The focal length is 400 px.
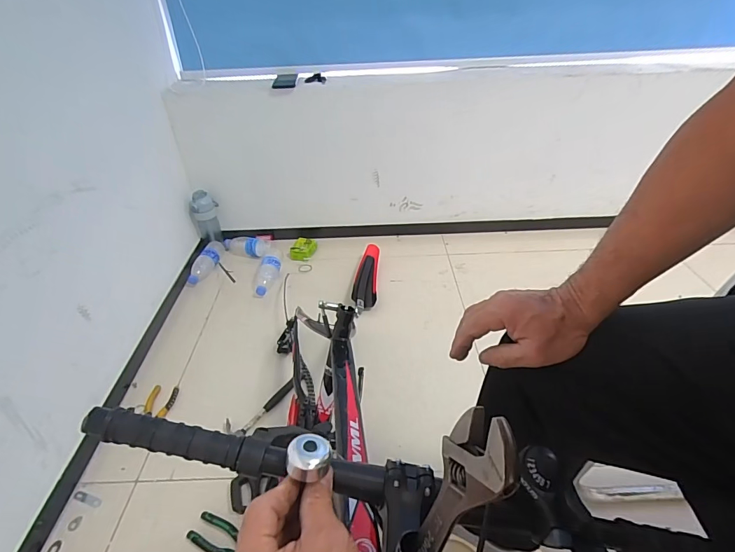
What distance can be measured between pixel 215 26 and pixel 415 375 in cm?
110.4

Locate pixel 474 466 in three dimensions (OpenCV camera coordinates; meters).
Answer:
(0.062, 0.110, 0.233)

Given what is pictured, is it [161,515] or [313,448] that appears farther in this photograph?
[161,515]

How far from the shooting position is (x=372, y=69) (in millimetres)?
1287

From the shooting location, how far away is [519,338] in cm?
40.3

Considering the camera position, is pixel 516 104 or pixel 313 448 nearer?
pixel 313 448

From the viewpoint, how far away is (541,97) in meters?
1.24

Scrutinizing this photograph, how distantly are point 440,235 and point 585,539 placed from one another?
1.29 meters

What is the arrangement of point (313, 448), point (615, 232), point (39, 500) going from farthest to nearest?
1. point (39, 500)
2. point (615, 232)
3. point (313, 448)

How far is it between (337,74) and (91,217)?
0.81 meters

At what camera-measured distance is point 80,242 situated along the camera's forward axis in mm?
865

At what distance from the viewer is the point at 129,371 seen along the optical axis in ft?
3.39

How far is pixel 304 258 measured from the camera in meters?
1.42

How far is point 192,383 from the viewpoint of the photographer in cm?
98.8

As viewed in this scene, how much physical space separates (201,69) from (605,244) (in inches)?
50.91

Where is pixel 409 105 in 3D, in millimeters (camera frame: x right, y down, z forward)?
(126, -508, 1205)

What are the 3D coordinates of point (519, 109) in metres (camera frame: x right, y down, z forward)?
(0.472, -0.518, 1.259)

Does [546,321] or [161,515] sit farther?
[161,515]

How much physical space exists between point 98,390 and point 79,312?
0.19 m

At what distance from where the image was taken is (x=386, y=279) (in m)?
1.33

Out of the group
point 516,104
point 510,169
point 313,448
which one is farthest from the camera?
point 510,169

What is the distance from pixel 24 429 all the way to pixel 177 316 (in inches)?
20.56

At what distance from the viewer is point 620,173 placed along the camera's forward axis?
1435mm
